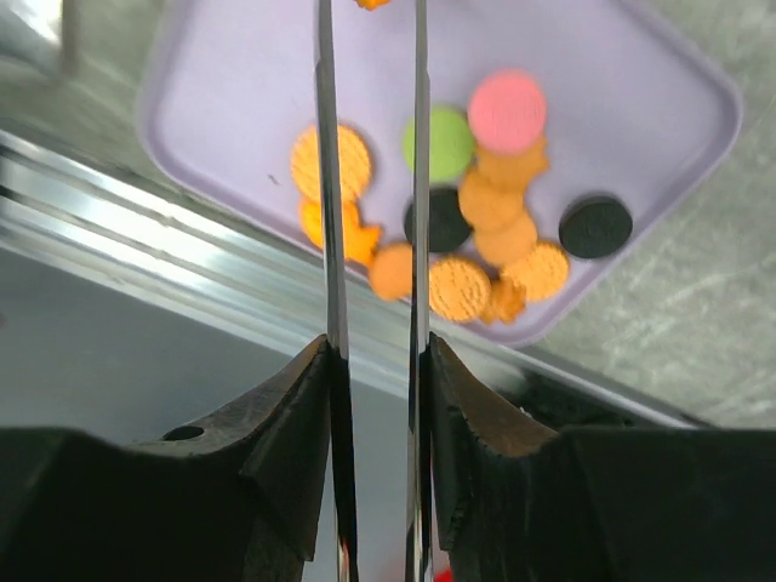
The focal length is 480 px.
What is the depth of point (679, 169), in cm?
29.9
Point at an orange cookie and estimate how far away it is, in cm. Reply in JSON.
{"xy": [540, 272], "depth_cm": 32.9}
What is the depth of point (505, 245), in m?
0.308
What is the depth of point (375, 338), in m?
0.380
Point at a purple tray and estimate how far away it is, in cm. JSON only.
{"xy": [645, 115], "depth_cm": 28.1}
